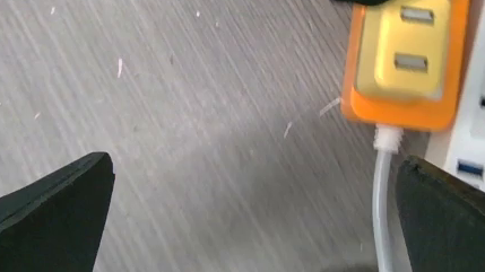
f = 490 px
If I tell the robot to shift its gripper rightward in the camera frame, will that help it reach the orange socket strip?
yes
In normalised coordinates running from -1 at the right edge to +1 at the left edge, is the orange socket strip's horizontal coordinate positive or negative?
negative
